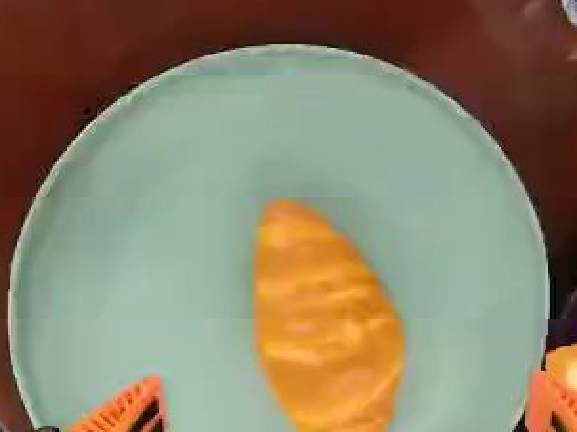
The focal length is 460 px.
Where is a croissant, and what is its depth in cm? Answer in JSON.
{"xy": [329, 333], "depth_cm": 19.5}
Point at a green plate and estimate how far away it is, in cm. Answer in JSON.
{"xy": [128, 287], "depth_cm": 21.3}
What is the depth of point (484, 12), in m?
0.227
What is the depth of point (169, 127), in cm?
19.9
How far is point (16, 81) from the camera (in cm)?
19.6
